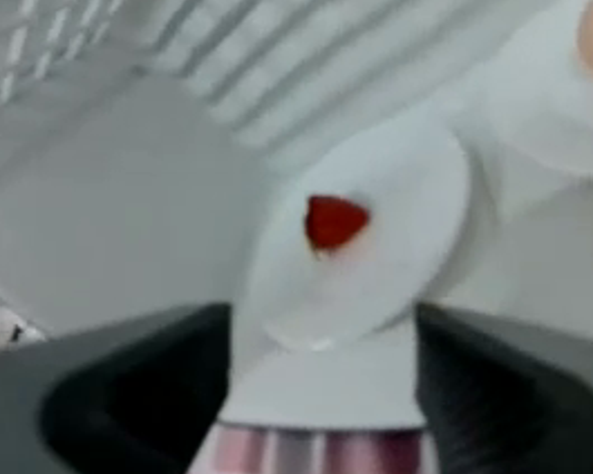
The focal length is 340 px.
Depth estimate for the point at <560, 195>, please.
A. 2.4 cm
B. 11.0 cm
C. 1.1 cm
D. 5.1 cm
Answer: B.
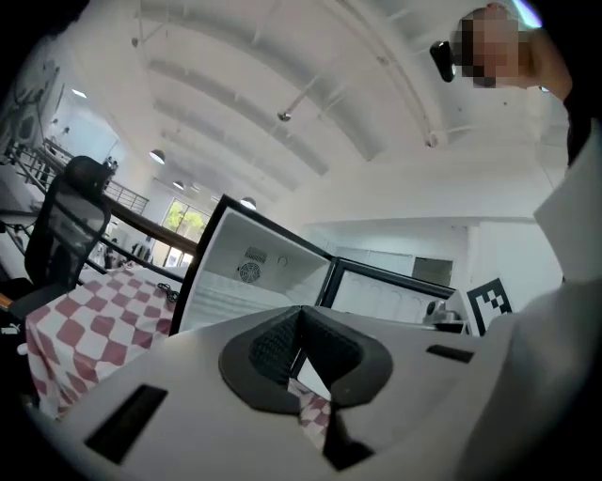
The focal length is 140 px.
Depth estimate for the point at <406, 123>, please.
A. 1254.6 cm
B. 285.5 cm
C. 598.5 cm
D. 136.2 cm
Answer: D.
